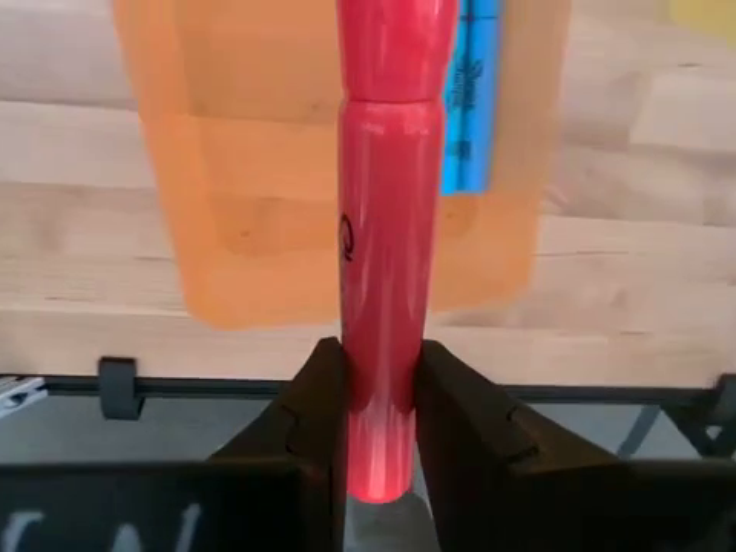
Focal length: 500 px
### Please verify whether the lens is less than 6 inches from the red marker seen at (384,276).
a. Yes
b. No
a

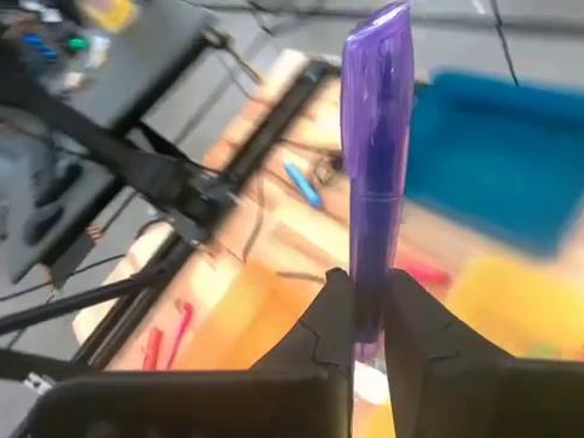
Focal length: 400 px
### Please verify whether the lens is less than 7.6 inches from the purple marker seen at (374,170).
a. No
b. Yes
b

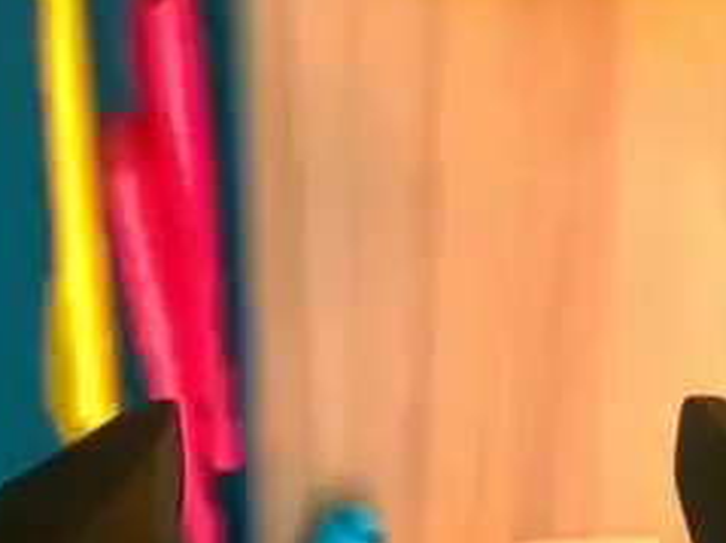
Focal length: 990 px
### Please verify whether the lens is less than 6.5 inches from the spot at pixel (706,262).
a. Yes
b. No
b

